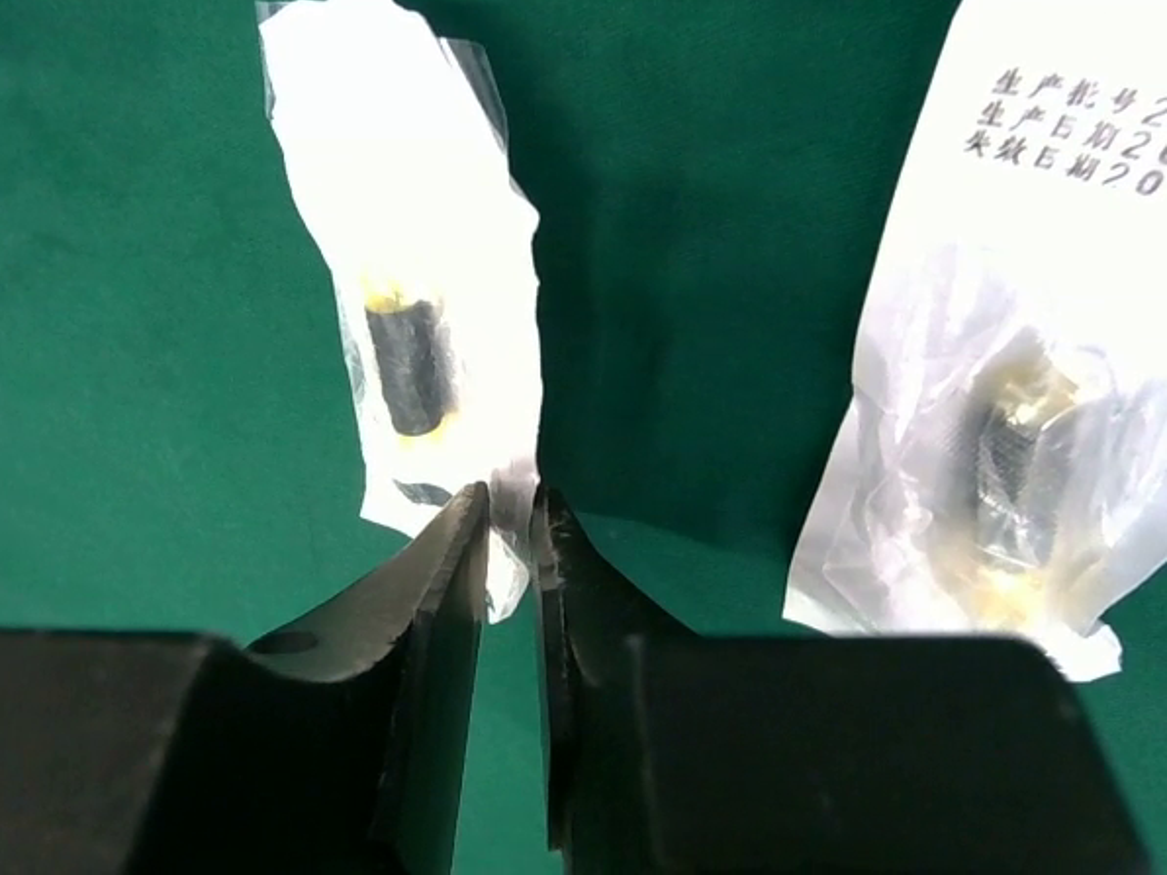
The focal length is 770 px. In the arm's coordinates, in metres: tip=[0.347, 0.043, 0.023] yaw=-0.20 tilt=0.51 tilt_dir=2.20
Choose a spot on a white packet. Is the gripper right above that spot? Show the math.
White packet: at (386, 116)
Spot straight below the gripper: (508, 501)
Error right in the image ≈ -0.016 m
Error up in the image ≈ 0.071 m
Image right, in the arm's axes = (cos(yaw), sin(yaw)) = (cos(-0.20), sin(-0.20)) = (0.980, -0.199)
Image up, in the arm's axes = (-sin(yaw), cos(yaw)) = (0.199, 0.980)
Move = error right * image right + error up * image up = -0.016 * (0.980, -0.199) + 0.071 * (0.199, 0.980) = (-0.002, 0.073) m
Target = tip + move = (0.347, 0.043) + (-0.002, 0.073) = (0.345, 0.116) m
Distance to move = sqrt((-0.002)^2 + 0.073^2) = 0.073 m
Lined up (within 0.02 m)? 0.073 >= 0.02, so no
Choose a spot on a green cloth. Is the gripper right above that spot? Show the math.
Green cloth: at (138, 445)
Spot straight below the gripper: (508, 501)
Error right in the image ≈ -0.113 m
Error up in the image ≈ -0.021 m, ignoring height (the point only appears above the landing spot because of the viewpoint)
Image right, in the arm's axes = (cos(yaw), sin(yaw)) = (cos(-0.20), sin(-0.20)) = (0.980, -0.199)
Image up, in the arm's axes = (-sin(yaw), cos(yaw)) = (0.199, 0.980)
Move = error right * image right + error up * image up = -0.113 * (0.980, -0.199) + (-0.021) * (0.199, 0.980) = (-0.115, 0.002) m
Target = tip + move = (0.347, 0.043) + (-0.115, 0.002) = (0.232, 0.045) m
Distance to move = sqrt((-0.115)^2 + 0.002^2) = 0.115 m
Lined up (within 0.02 m)? 0.115 >= 0.02, so no
